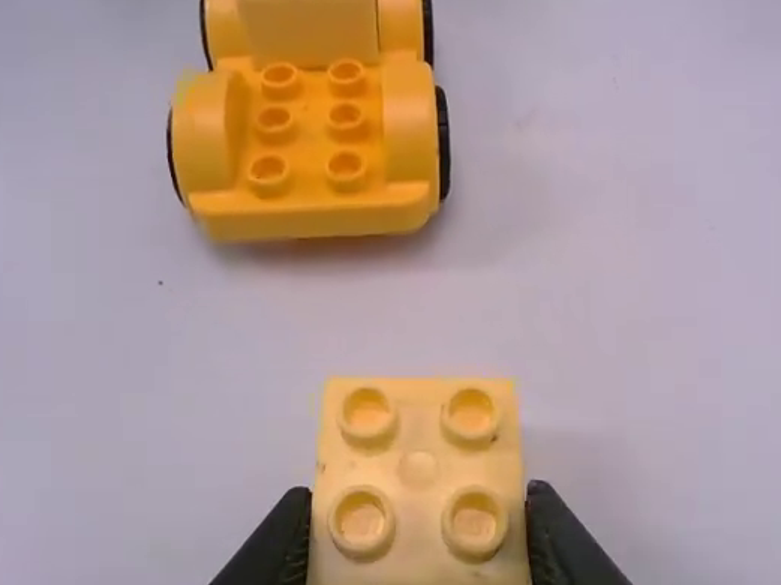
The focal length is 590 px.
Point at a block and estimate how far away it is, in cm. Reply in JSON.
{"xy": [418, 570], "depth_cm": 8.1}
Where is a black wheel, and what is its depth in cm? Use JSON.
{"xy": [438, 93], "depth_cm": 13.5}
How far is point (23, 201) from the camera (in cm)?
15.0
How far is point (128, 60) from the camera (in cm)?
18.4
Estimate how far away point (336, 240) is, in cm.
14.1
